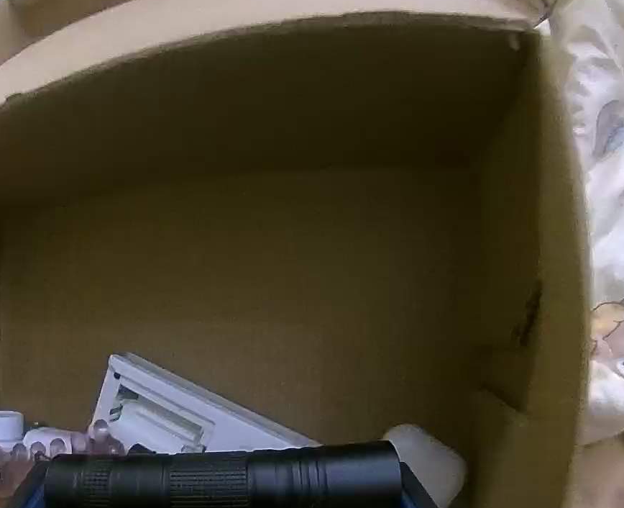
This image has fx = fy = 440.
dist the spot at 315,342 to the spot at 466,492? Use centimeters.
Answer:
Just about 9.4 centimetres.
Need depth of the spot at 395,480 from the camera. Use centimeters.
Answer:
I'd say 9.4 centimetres.
Depth of the spot at 159,447 from the viewer? Use centimeters.
Answer:
17.5 centimetres, roughly.
For my depth test, please say which of the spot at 239,112 and the spot at 315,342 is the farther object.
Answer:
The spot at 315,342 is further away.
